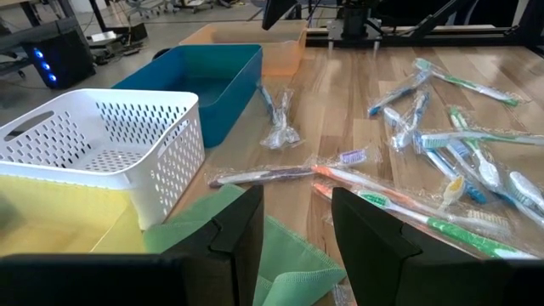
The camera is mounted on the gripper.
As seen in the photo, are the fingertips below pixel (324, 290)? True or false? False.
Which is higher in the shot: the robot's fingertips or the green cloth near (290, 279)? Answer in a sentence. The robot's fingertips are higher in the shot.
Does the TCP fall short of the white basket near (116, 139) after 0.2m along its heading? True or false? true
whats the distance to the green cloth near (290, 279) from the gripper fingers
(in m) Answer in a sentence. From the fingertips, the distance to the green cloth near (290, 279) comes to 0.111m.
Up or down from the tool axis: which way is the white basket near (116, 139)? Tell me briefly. Shift down.
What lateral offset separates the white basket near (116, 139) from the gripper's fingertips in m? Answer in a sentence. The left-right offset of the white basket near (116, 139) with respect to the end effector is 0.237m left.
